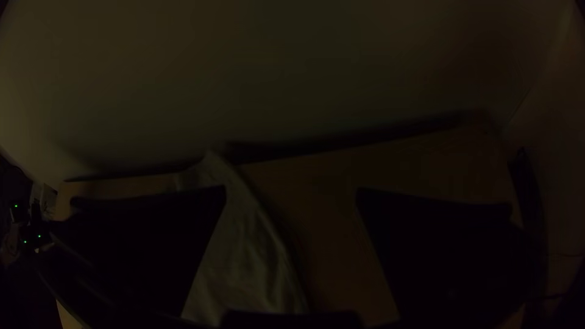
Q: farther from camera: the point at (x=211, y=301) than the point at (x=245, y=20)? Format: JSON
A: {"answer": true}
Q: At what distance from the camera does the point at (x=387, y=11) appear in millimeters? No need to be exact. Format: JSON
A: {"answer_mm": 152}
Q: How far away from the viewer does the point at (x=452, y=197) sit in millimeters? No need to be exact. Format: JSON
A: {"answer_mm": 206}
